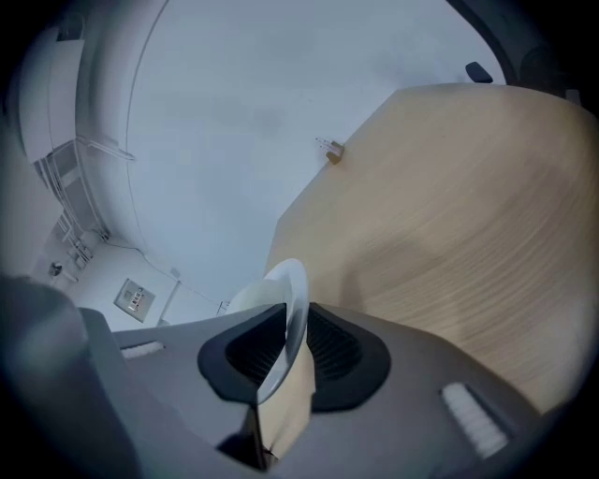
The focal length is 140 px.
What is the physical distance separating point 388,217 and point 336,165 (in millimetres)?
409

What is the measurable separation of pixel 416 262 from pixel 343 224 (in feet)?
0.68

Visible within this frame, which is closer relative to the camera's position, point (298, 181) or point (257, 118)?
point (257, 118)

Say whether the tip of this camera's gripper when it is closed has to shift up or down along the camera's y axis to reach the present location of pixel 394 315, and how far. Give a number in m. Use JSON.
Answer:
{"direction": "down", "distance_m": 0.058}

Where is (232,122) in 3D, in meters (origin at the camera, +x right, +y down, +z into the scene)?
(-0.324, -0.557, 0.542)

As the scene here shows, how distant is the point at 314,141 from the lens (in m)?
0.60

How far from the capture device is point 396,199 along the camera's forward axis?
0.24 metres

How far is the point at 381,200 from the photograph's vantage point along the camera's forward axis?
273 mm

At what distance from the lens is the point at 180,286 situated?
1865 mm

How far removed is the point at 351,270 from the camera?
0.27 meters

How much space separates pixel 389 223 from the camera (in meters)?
0.23

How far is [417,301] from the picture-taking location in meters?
0.14

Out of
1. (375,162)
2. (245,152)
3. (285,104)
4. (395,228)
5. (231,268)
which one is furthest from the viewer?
(231,268)

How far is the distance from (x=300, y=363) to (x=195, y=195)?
1114mm

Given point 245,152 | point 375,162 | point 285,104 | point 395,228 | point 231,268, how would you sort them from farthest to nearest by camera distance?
point 231,268, point 245,152, point 285,104, point 375,162, point 395,228

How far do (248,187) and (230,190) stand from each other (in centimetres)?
12.7

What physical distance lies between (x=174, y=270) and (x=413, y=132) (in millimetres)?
2866

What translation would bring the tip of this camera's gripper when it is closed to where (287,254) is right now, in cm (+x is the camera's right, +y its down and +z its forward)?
(-3.8, 2.1, 44.7)

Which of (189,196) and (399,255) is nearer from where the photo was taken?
(399,255)

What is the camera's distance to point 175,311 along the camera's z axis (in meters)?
1.69

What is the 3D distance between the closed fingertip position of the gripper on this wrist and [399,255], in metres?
0.19

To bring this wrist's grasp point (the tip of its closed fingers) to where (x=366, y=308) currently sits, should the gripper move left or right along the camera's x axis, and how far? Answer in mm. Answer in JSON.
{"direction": "right", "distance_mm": 116}

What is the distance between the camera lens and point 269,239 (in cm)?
109.9

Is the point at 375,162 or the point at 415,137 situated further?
the point at 375,162

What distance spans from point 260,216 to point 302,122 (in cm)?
62.6

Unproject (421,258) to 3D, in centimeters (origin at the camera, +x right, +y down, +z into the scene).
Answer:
(17.3, 3.2, 16.3)

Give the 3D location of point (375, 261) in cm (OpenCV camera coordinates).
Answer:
(13.4, 4.4, 22.9)
